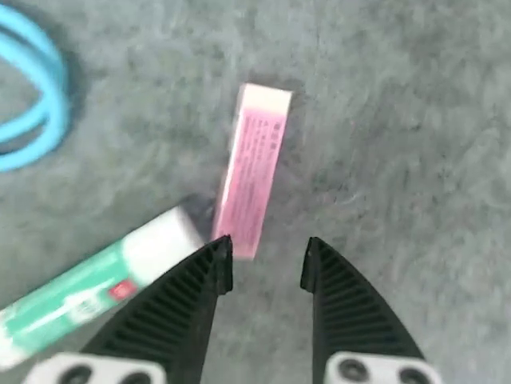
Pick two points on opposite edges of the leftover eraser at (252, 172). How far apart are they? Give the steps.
Actual size: about 1.6 cm
Endpoints: (227, 167), (273, 177)
Size in the image = sqrt((273 - 227)^2 + (177 - 167)^2) = 47 px
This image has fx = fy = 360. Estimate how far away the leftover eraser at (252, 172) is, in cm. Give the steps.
Distance from the camera = focal length * actual size / size in the image = 360 * 1.6 / 47 = 12.3 cm
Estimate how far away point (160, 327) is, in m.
0.09
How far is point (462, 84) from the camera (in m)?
0.14
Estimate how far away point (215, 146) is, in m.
0.13
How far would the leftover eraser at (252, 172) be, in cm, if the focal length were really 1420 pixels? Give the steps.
Distance from the camera = focal length * actual size / size in the image = 1420 * 1.6 / 47 = 48.3 cm
